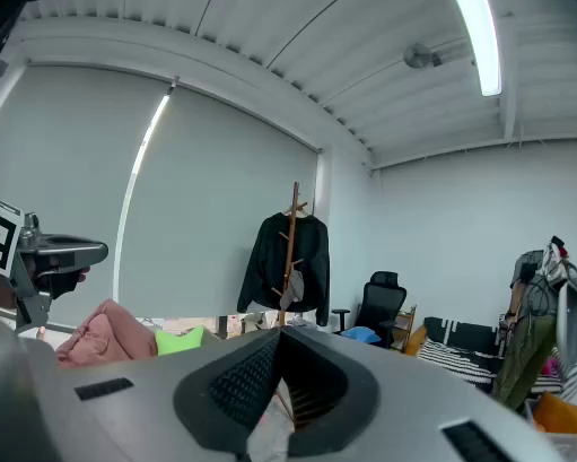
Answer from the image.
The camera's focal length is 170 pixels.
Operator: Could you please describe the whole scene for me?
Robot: This is a bright room with white walls, a high ribbed ceiling and large pale blinds along one side. A coat stand, a black office chair, cushions and a pile of clothes are spread around the room. Dark gripper parts and a grey surface fill the lower part of the view, and a hand holds a grey device at the left.
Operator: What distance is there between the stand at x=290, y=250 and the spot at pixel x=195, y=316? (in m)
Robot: 1.00 metres
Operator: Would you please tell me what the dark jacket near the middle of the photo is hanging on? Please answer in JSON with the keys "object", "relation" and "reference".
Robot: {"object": "dark jacket", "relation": "on", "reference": "wooden coat stand"}
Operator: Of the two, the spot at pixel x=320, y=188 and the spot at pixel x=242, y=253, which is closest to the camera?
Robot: the spot at pixel x=242, y=253
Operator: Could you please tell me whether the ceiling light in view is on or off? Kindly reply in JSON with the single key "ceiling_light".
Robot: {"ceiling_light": "on"}
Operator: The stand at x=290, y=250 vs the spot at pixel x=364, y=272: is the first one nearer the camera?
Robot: yes
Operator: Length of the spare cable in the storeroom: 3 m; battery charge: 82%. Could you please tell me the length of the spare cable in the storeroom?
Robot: The spare cable in the storeroom is 3 m long.
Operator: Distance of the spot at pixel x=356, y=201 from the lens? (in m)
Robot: 2.44 metres
